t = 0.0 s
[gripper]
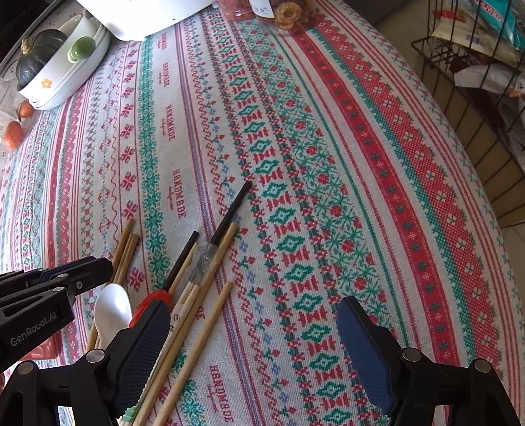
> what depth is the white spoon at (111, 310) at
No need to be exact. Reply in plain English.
The camera sees the white spoon at (111, 310) at a depth of 16 cm.
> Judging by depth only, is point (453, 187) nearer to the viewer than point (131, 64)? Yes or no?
Yes
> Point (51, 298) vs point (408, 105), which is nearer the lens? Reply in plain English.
Between point (51, 298) and point (408, 105), the one more in the foreground is point (51, 298).
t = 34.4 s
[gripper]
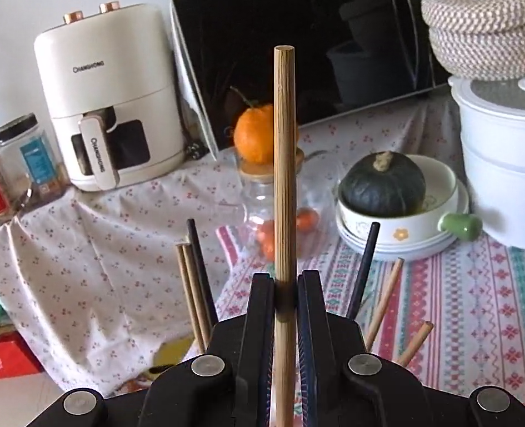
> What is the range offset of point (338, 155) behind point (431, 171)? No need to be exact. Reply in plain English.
The front-to-back separation from point (431, 171) back to point (338, 155) is 18 cm.
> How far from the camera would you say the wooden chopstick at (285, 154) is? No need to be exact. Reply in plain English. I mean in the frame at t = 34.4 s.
The estimated depth of the wooden chopstick at (285, 154) from the camera is 13 cm.
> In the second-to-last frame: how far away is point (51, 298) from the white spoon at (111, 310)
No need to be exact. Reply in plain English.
Measured point to point, the white spoon at (111, 310) and point (51, 298) are 8 cm apart.
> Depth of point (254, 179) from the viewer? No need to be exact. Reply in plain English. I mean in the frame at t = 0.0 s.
The depth at point (254, 179) is 18 cm.
